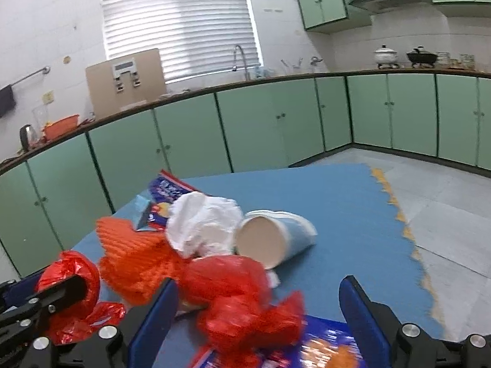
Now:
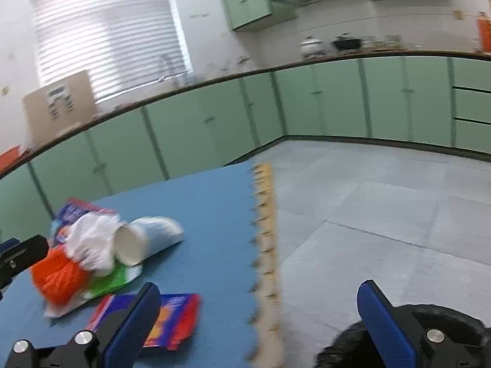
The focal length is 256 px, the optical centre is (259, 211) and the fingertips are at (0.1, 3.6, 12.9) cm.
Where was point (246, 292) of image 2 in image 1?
[423, 315]
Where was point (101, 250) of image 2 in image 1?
[221, 245]
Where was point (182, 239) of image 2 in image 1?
[313, 243]
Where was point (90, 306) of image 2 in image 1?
[192, 319]
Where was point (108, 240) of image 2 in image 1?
[228, 231]
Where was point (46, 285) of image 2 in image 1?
[141, 284]
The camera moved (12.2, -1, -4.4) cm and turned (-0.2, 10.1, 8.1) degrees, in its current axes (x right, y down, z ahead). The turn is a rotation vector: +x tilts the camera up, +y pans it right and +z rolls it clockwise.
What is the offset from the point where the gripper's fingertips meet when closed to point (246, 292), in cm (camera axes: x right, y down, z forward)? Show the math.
In image 1: (423, 315)
Lens distortion: too large to triangulate
Depth by eye: about 22.5 cm
Right of the camera: about -1.2 cm
Down from the camera: about 7.4 cm
From the fingertips = (right, down, depth) - fingertips = (-1.2, 7.4, 22.5) - (0.1, 3.6, 12.9) = (-1.3, 3.8, 9.6) cm
Between the fingers? no
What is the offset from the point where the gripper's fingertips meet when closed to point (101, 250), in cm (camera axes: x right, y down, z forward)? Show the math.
In image 1: (221, 245)
Lens distortion: too large to triangulate
Depth by eye: about 26.3 cm
Right of the camera: about -19.0 cm
Down from the camera: about 4.8 cm
From the fingertips = (right, down, depth) - fingertips = (-19.0, 4.8, 26.3) - (0.1, 3.6, 12.9) = (-19.1, 1.2, 13.4) cm
Between the fingers? no
